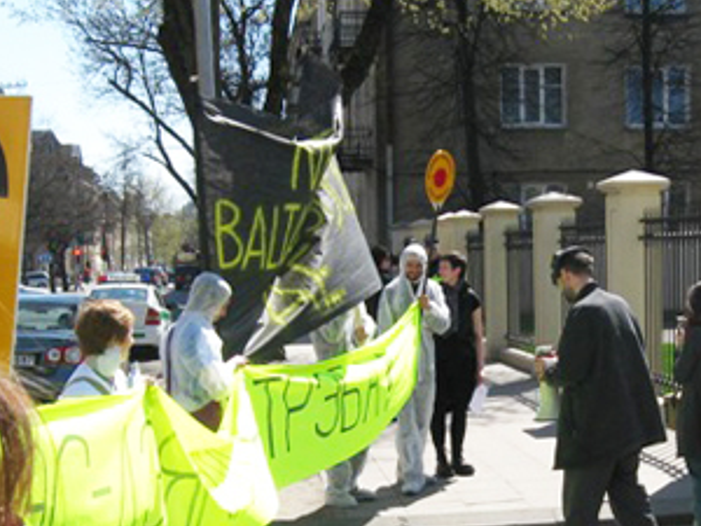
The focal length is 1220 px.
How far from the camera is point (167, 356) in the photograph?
650cm

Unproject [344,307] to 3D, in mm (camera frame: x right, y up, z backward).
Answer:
(-32, -256, -7033)

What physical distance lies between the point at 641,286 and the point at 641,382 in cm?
752

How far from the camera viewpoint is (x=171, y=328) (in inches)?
260

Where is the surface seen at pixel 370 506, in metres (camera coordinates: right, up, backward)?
(0.15, -1.84, -9.21)

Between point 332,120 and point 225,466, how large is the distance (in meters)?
2.68

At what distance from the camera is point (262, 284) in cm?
658

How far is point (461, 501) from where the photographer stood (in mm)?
9278

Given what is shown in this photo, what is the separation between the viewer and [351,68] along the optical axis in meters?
19.3

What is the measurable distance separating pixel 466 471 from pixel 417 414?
949mm

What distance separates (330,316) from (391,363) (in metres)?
1.37

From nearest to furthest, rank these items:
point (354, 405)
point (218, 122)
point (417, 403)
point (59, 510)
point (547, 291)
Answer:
point (59, 510) < point (218, 122) < point (354, 405) < point (417, 403) < point (547, 291)

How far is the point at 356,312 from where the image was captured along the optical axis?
9.39 metres

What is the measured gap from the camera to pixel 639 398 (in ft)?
21.4

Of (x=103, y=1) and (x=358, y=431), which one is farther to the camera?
(x=103, y=1)

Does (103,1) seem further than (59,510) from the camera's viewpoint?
Yes

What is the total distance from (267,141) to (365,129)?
34.9 meters

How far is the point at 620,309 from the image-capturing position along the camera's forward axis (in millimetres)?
6547

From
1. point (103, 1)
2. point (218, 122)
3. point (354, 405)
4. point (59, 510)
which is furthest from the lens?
point (103, 1)

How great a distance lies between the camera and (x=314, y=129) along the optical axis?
281 inches

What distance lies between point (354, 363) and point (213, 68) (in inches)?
249

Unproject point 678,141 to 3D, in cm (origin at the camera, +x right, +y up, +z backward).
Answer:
(955, 354, -3510)

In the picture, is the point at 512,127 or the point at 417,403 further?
the point at 512,127
